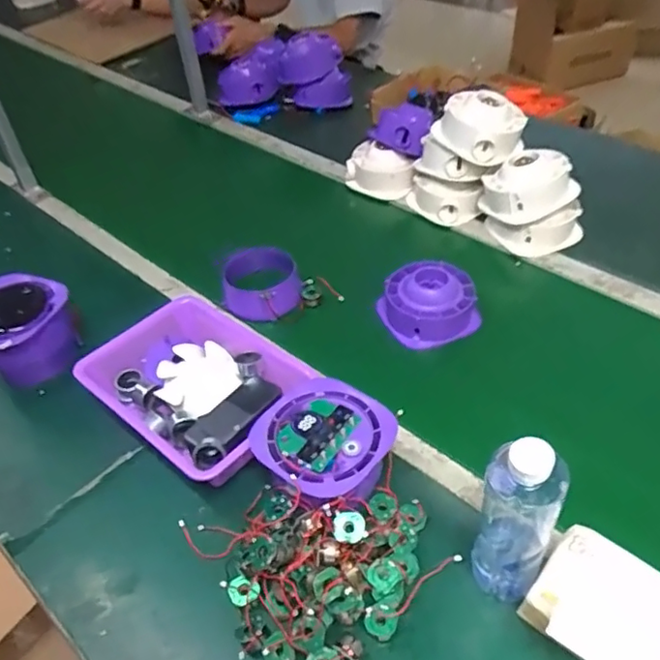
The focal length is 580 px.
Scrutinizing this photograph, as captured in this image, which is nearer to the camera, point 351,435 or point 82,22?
point 351,435

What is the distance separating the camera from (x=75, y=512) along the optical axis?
2.263 feet

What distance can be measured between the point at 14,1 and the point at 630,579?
266.0 cm

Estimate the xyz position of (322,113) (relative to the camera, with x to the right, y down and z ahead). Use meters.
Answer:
(-0.017, -0.482, 1.381)

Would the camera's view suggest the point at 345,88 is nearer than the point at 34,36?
Yes

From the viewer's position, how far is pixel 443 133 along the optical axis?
40.24 inches

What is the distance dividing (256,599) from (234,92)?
3.742ft

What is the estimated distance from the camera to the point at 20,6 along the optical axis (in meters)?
2.22

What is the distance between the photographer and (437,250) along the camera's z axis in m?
1.10

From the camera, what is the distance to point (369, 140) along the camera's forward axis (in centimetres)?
115.6

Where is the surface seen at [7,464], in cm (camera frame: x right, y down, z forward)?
(-46.5, 19.5, 81.7)

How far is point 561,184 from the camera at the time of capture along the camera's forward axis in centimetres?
94.8

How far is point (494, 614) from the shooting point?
0.57 meters

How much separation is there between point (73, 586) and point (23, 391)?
322mm

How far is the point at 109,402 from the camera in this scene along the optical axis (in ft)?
2.51

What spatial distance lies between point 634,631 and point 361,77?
4.471 feet

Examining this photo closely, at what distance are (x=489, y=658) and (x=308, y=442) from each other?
279 mm

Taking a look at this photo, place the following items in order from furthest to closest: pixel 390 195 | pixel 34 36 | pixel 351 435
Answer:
pixel 34 36
pixel 390 195
pixel 351 435

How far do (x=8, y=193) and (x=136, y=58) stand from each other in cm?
70.0

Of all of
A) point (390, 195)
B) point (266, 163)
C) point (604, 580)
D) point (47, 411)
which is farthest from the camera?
point (266, 163)

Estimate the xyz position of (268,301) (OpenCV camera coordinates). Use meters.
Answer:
(-0.095, -0.041, 0.906)

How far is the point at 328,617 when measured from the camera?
54.6cm

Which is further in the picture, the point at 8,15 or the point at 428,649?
the point at 8,15
